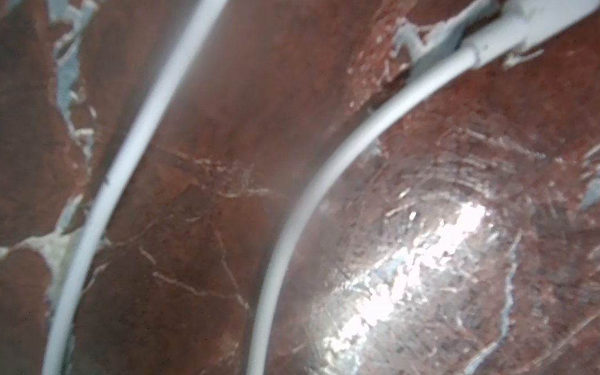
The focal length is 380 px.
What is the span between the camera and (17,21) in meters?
0.072

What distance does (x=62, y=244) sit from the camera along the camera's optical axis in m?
0.078

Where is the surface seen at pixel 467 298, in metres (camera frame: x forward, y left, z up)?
(0.100, -0.041, -0.026)

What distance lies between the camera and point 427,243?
3.79 inches

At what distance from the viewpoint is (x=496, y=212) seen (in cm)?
9.9

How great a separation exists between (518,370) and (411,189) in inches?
2.19

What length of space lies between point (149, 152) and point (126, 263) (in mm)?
25

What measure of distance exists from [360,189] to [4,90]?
80 millimetres

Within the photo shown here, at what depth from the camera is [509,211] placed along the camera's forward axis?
10.0 centimetres

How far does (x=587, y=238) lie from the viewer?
10.5 centimetres

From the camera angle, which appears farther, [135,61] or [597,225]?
[597,225]

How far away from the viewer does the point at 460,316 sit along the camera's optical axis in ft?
0.329

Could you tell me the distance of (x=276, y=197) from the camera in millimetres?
87

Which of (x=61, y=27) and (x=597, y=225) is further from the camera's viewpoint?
(x=597, y=225)

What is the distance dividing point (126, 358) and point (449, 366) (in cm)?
8.2

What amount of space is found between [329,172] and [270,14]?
0.034m

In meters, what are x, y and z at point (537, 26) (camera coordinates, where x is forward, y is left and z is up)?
(0.092, -0.048, 0.030)

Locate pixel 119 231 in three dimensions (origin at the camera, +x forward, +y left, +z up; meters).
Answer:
(0.080, 0.041, -0.009)

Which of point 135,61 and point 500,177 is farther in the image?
point 500,177

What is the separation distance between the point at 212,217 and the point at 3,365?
0.062 metres

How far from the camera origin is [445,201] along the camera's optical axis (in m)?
0.096
